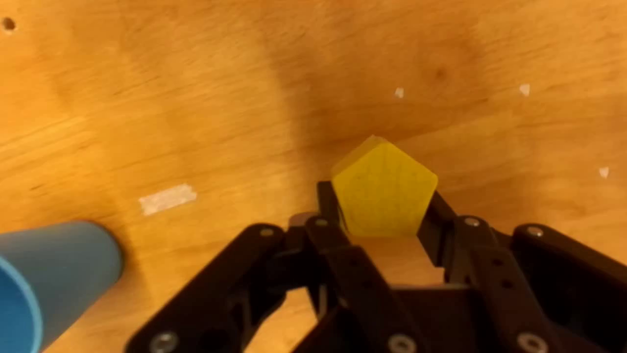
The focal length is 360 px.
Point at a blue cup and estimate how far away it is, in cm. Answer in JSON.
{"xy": [63, 254], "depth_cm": 20.2}
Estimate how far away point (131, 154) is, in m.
0.244
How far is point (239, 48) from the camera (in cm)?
22.6
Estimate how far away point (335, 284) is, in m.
0.089
